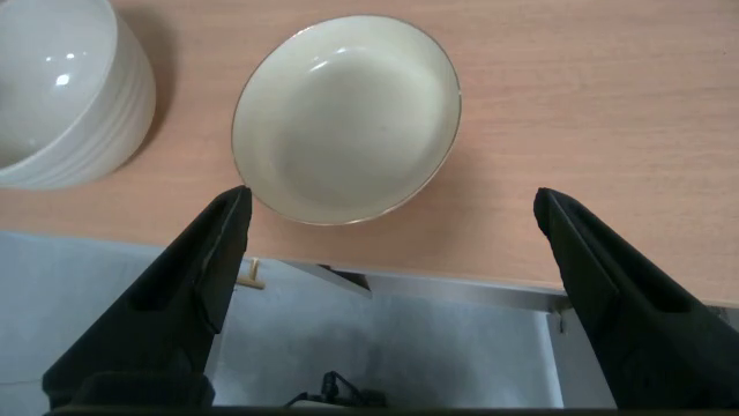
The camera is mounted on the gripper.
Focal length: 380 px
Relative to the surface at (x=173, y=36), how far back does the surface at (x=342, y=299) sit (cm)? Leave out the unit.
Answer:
67.3
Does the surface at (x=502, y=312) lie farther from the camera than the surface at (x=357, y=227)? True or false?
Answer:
true
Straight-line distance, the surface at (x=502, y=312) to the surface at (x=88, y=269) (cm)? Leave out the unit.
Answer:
86.9
